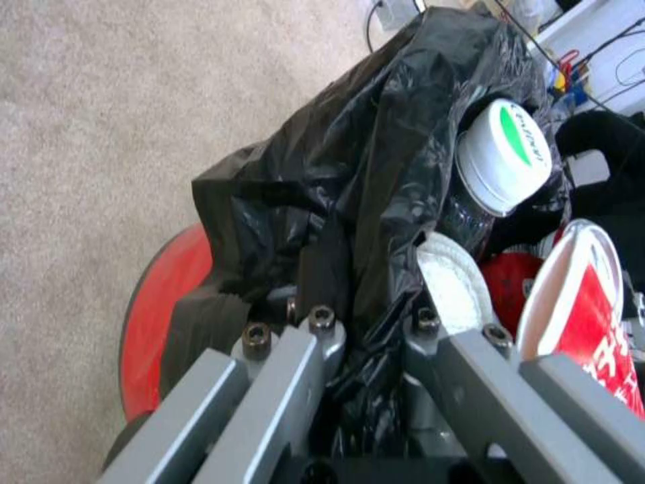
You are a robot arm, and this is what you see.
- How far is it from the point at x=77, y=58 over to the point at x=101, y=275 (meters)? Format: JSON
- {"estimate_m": 0.24}
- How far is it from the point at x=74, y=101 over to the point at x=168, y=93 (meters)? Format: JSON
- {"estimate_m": 0.14}
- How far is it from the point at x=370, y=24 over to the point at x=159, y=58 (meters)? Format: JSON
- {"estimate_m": 0.77}
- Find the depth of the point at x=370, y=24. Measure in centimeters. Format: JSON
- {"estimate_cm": 111}
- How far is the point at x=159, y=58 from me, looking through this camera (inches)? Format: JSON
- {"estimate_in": 22}
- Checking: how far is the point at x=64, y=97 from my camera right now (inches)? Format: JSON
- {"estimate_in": 18}
